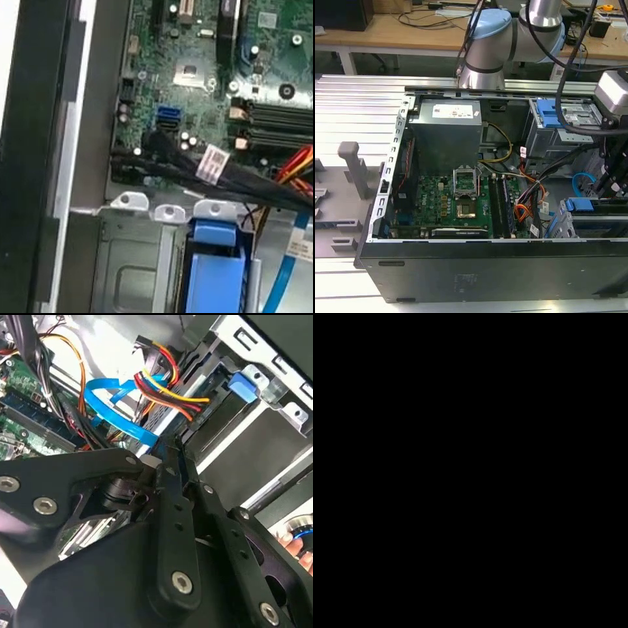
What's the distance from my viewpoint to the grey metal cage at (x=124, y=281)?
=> 33.2 centimeters.
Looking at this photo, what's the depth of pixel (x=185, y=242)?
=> 18.3 centimeters.
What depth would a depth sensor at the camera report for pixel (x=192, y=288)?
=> 17.3 centimeters.
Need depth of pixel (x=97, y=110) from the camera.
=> 27.0 centimeters.
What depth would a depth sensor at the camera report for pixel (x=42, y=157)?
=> 17.0 centimeters.
